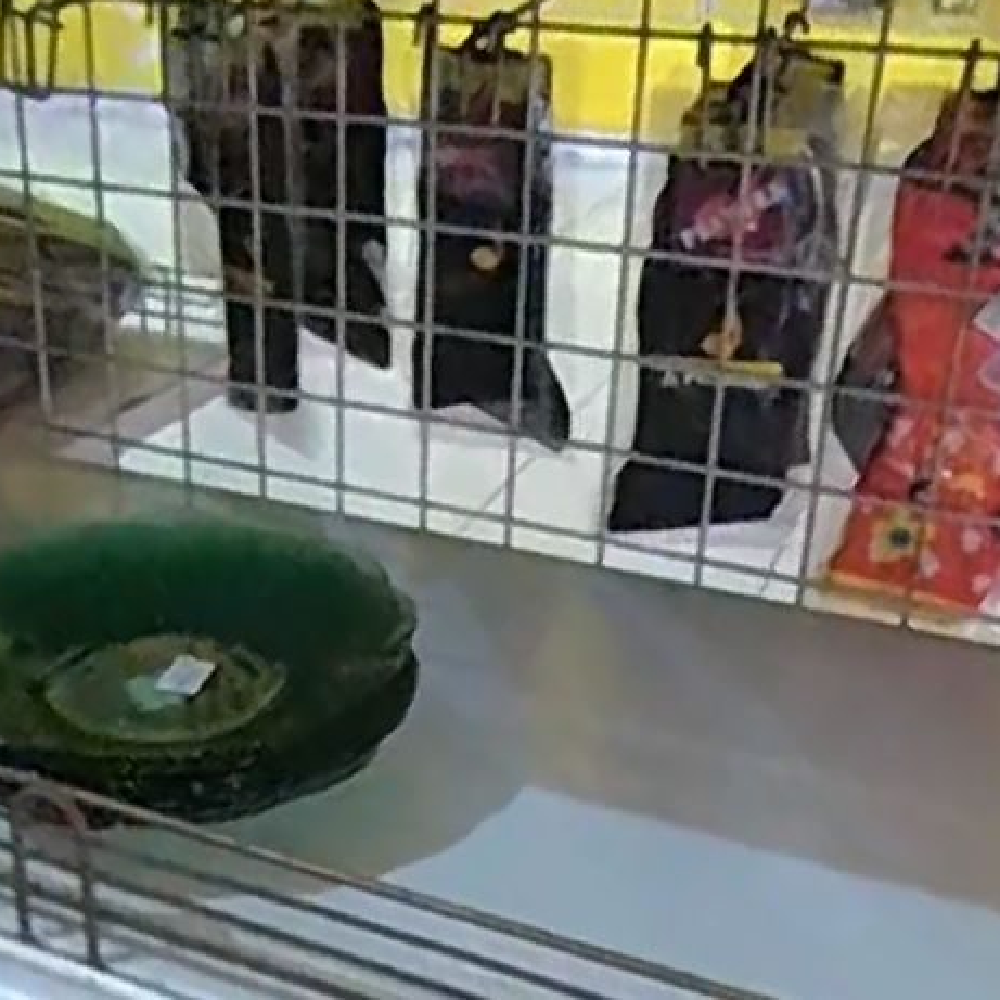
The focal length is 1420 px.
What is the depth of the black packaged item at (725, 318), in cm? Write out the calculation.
Endpoints: (774, 33), (699, 528)
Physical size ≈ 23.2 cm
Size in the image = sqrt((774 - 699)^2 + (528 - 33)^2) = 501 px
Depth = focal length * physical size / size in the image = 1420 * 23.2 / 501 = 65.8 cm
